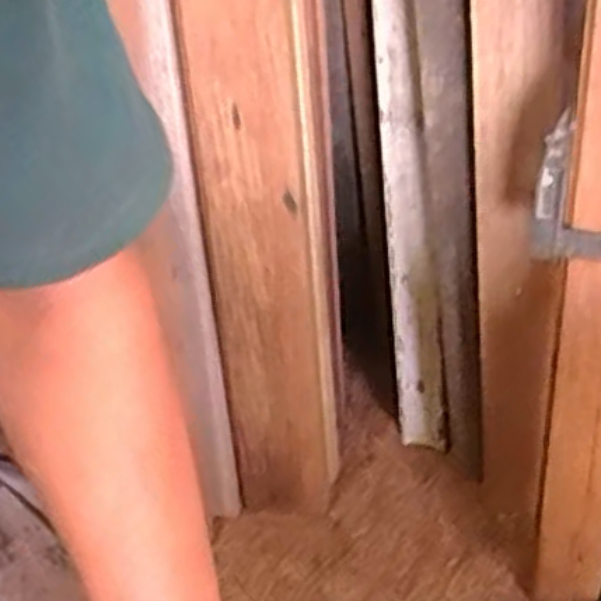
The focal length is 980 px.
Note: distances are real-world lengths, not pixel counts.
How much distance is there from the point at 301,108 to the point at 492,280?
33.3cm

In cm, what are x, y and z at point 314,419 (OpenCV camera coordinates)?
(2.1, 17.5, 142.9)

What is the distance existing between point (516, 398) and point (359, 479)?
14.25 inches

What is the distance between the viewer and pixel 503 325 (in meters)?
1.316

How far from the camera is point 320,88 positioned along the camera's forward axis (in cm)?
137.7

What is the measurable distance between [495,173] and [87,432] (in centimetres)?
92.5

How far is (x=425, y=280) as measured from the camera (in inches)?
57.71

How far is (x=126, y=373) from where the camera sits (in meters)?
0.441

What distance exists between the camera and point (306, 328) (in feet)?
4.473

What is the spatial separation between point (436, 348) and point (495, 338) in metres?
0.165

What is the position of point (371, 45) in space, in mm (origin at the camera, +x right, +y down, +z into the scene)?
(103, -344, 1416)

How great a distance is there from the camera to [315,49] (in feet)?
4.420

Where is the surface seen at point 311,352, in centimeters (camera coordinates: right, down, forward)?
(1.7, 7.4, 137.5)

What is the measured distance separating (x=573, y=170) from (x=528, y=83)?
16.3 centimetres

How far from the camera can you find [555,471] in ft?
4.177

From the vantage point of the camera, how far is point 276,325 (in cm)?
138.2

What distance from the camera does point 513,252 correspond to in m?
1.269
